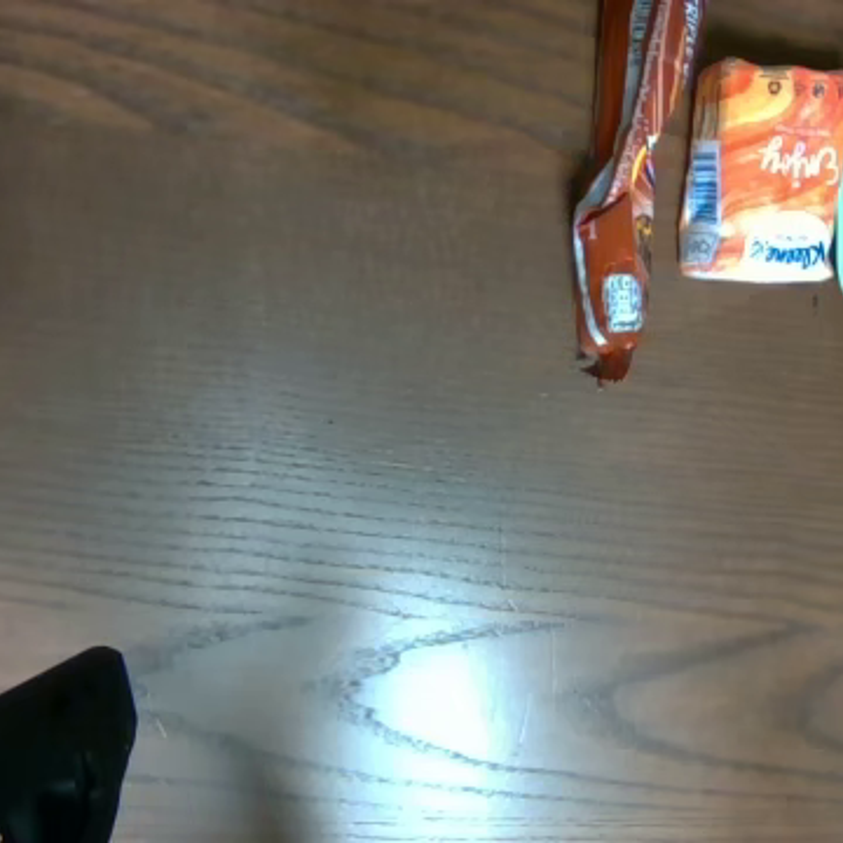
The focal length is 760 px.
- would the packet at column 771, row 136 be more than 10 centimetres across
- no
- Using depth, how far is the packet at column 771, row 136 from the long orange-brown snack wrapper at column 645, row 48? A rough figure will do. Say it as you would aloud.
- five centimetres
